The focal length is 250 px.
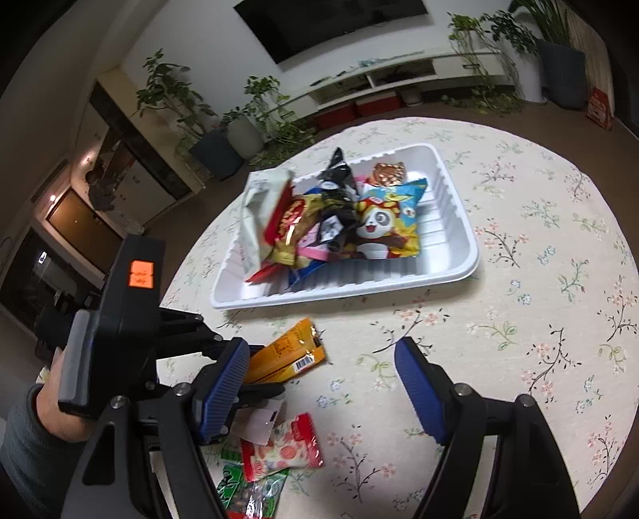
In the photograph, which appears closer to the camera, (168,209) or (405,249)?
(405,249)

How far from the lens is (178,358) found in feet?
0.930

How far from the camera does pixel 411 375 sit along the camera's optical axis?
0.091m

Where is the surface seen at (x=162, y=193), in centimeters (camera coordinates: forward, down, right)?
(274.9, -116.6, -220.1)

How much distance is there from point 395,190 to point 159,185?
3.497m

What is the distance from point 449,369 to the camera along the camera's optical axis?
0.146 m

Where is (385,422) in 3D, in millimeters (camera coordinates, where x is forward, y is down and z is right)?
(145, 101, 45)

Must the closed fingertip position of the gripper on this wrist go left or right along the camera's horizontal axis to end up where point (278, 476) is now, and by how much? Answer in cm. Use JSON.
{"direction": "left", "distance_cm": 3.4}

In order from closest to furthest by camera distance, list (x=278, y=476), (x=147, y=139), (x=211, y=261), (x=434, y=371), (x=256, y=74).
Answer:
(x=434, y=371), (x=278, y=476), (x=211, y=261), (x=256, y=74), (x=147, y=139)

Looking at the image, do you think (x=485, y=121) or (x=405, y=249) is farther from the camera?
(x=485, y=121)

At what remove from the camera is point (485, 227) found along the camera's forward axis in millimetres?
189

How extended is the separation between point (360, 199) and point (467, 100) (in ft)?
6.226

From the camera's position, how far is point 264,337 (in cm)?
24.0

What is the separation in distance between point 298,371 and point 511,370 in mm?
166

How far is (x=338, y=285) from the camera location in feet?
0.766

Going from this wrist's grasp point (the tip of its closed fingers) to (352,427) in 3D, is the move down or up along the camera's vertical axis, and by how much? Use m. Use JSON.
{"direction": "down", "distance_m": 0.072}

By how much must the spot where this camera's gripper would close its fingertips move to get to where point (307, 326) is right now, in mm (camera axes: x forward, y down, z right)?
(73, 4, -12)

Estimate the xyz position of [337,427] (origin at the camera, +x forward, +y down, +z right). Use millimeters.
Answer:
(157, 111, 13)

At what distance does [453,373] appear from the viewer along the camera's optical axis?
14.3 centimetres

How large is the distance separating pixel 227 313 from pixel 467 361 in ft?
0.868

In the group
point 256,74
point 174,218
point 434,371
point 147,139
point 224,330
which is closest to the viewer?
point 434,371

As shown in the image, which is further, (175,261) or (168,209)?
(168,209)

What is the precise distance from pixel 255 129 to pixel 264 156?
0.294m

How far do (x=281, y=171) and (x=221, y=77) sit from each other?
2.332 meters

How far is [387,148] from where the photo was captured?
335 millimetres

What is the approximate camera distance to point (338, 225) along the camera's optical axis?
185mm

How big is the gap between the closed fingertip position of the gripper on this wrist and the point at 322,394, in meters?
0.075
